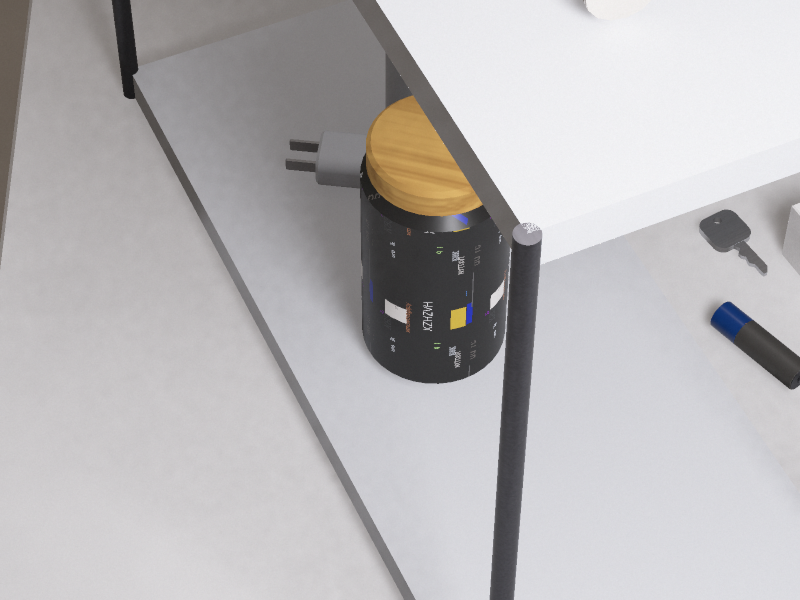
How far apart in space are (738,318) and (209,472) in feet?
0.828

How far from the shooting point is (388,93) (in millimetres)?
1081

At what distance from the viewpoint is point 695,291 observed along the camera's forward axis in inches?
43.46

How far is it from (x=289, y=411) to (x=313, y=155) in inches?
5.62

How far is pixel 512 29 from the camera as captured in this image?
74.8cm

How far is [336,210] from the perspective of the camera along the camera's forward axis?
1.113 metres

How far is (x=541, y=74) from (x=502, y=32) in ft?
0.072

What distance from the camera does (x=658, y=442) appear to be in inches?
40.49

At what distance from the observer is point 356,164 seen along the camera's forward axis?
110.8 cm

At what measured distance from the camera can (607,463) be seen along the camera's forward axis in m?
1.021

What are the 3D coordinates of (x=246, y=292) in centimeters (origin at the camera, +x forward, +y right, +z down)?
(108.8, -7.1, -0.3)

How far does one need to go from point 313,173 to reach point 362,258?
125 mm

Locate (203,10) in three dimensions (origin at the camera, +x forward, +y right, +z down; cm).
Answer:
(122.2, -10.3, -15.1)

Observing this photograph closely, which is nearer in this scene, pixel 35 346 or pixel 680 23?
pixel 680 23

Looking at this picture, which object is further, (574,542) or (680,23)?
(574,542)

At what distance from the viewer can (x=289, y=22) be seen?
3.913 ft
